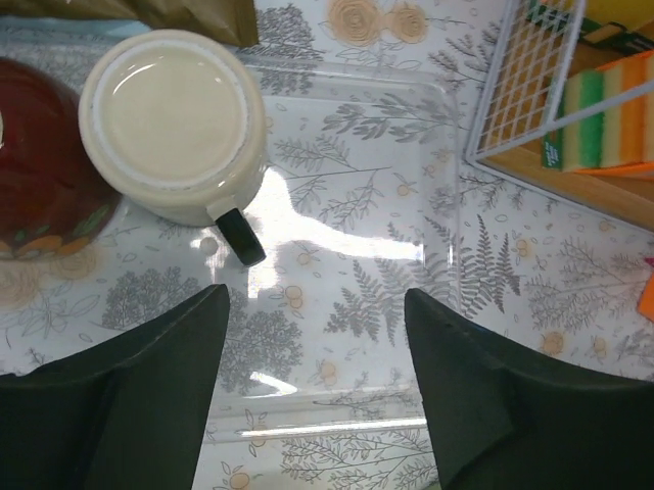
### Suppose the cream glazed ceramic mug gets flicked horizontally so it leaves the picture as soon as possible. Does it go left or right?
left

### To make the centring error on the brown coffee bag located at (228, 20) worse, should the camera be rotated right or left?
right

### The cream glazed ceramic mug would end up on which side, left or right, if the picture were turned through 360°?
left

